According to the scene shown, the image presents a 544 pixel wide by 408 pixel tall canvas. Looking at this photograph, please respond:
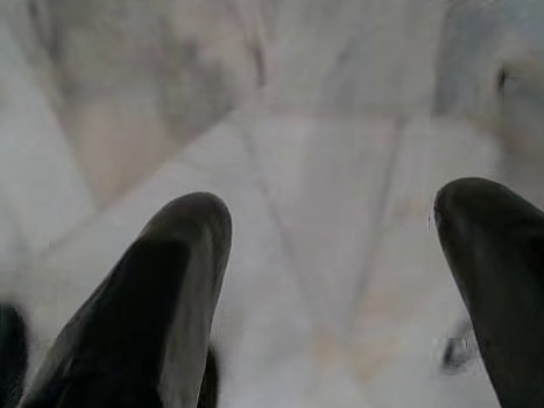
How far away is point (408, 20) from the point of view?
25.87 inches

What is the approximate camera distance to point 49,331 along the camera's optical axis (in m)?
0.64

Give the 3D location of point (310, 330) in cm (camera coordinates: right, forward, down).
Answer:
(5.3, 64.0, 17.4)

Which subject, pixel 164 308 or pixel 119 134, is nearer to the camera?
pixel 164 308

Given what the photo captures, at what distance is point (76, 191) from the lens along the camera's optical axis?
0.65 metres

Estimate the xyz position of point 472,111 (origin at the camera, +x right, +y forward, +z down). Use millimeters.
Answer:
(287, 657, -132)

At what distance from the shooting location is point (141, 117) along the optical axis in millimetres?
650

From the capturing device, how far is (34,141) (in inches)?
25.57

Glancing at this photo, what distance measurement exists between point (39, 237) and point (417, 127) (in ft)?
1.79

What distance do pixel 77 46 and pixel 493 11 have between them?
23.69 inches

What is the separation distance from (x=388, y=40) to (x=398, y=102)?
0.09m

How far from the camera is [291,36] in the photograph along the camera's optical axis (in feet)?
2.15

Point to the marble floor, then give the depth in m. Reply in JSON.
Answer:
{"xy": [304, 138], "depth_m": 0.649}

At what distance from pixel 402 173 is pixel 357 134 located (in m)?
0.08

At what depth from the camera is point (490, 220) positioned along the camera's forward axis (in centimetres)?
8.3

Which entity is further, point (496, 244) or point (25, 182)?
point (25, 182)

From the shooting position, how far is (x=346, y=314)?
0.64 meters
